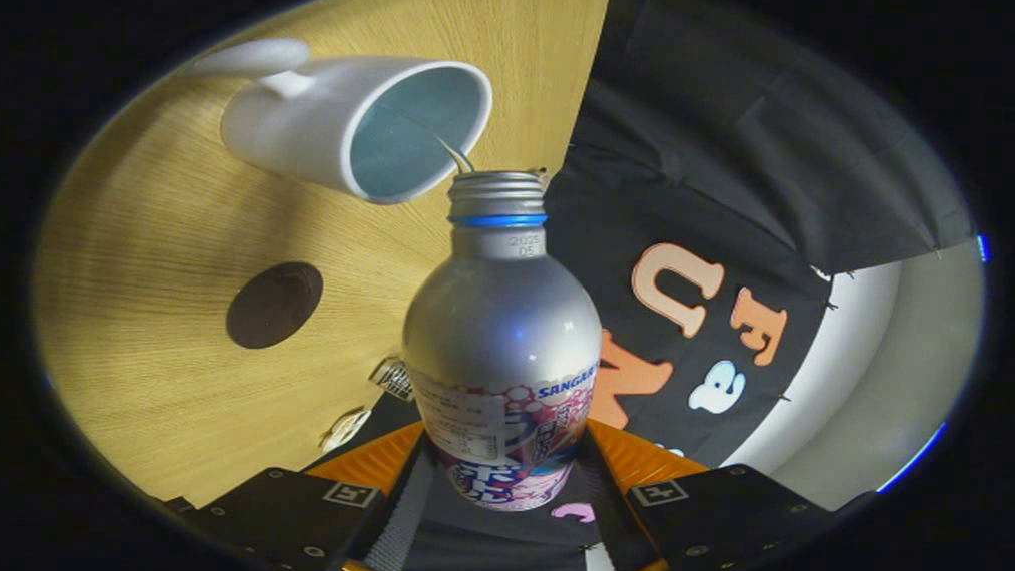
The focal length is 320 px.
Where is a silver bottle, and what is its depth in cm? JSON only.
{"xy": [500, 340], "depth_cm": 8.7}
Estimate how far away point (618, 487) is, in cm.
8.1
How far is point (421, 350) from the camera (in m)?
0.096
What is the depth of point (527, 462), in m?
0.107
